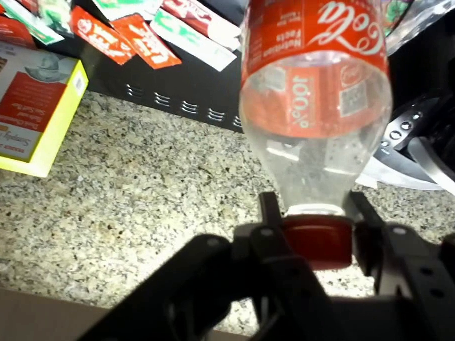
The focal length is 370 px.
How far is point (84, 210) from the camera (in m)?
0.566
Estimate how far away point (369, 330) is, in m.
0.086
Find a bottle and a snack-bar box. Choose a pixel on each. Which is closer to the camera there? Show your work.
Bottle: at (315, 81), depth ≈ 14.6 cm
Snack-bar box: at (3, 104), depth ≈ 44.6 cm
Compare the depths: 14.6 < 44.6
Answer: bottle
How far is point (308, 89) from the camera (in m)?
0.147
